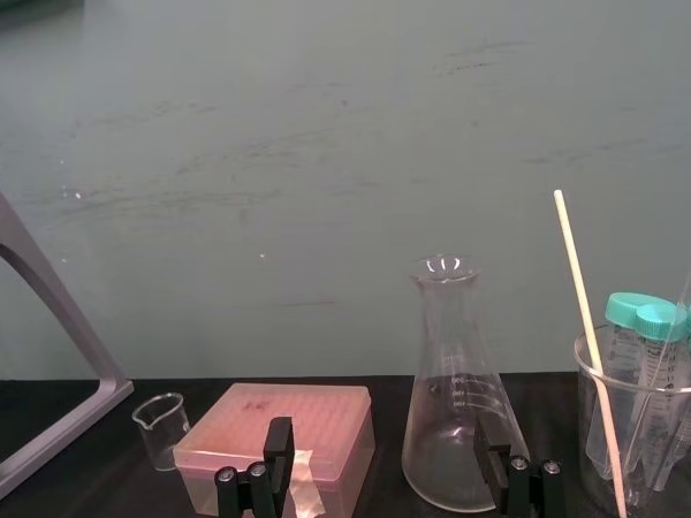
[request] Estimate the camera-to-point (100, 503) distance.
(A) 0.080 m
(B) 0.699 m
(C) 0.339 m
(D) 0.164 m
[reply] C
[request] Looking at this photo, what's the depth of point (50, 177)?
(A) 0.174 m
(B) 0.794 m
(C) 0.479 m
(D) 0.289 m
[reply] B
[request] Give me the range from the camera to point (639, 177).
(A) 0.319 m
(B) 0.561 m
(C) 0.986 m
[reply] B
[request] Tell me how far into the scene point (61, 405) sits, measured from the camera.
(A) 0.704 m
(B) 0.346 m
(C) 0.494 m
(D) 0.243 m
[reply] C
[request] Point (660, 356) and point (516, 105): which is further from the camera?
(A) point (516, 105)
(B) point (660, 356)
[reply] A
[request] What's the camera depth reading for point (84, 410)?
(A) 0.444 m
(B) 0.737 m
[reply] A
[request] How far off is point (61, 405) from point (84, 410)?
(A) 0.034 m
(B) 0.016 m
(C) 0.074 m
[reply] C
